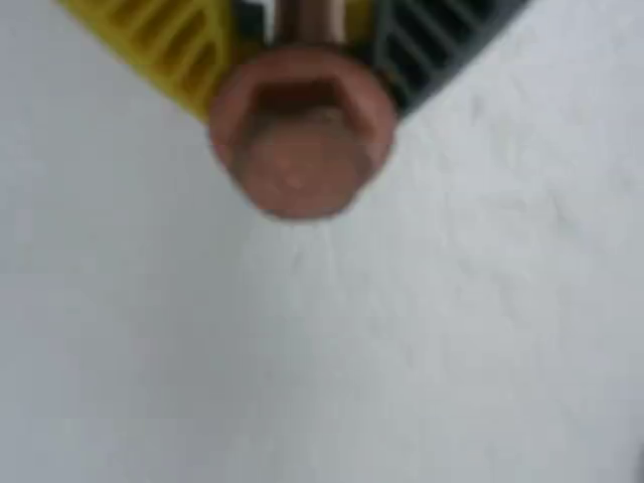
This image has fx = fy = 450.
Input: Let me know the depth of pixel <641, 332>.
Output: 0.231 m, roughly.
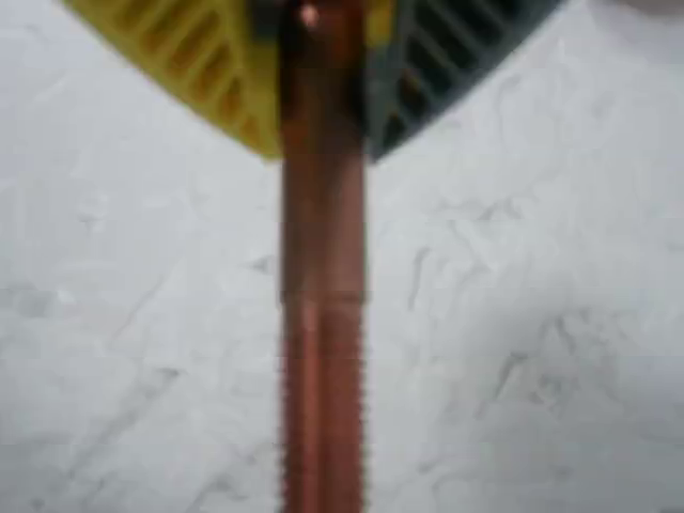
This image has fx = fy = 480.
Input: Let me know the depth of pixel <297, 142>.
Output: 0.095 m, roughly.
